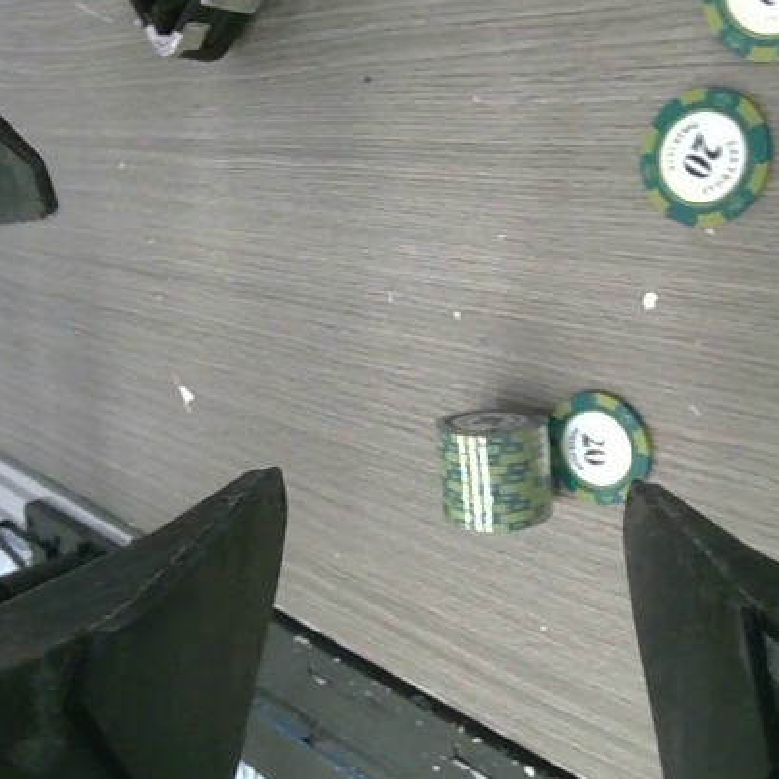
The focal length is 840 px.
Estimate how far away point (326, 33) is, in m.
0.333
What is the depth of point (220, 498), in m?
0.126
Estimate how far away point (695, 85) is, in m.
0.245
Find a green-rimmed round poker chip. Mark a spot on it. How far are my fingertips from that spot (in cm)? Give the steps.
Where the fingertips would meet: pixel (448, 494), depth ≈ 14.9 cm
Green-rimmed round poker chip: pixel (600, 434), depth ≈ 28.6 cm
Forward = object depth − fingertip depth = 28.6 − 14.9 = 13.7 cm
Right of the fingertips ≈ 4.9 cm
Down from the fingertips ≈ -0.5 cm
Straight-line distance = √(forward² + right² + down²) = √(13.7² + 4.9² + (-0.5)²) = 14.6 cm
